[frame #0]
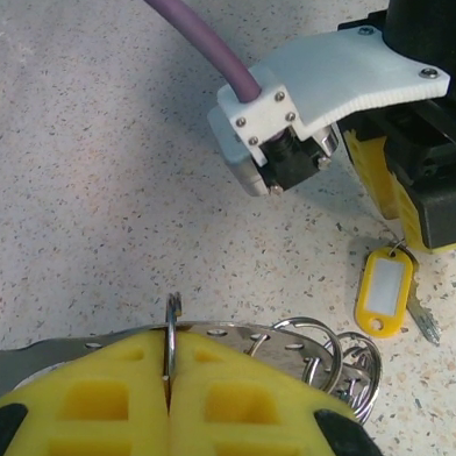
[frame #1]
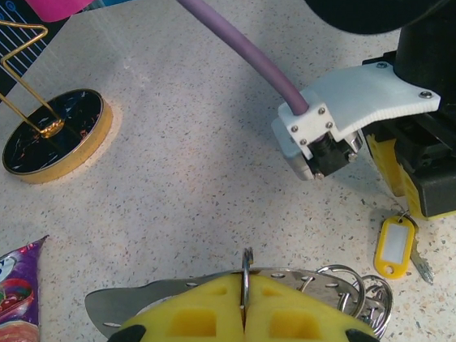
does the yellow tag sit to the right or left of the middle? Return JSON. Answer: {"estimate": "right"}
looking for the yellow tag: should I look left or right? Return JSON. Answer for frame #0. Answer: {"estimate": "right"}
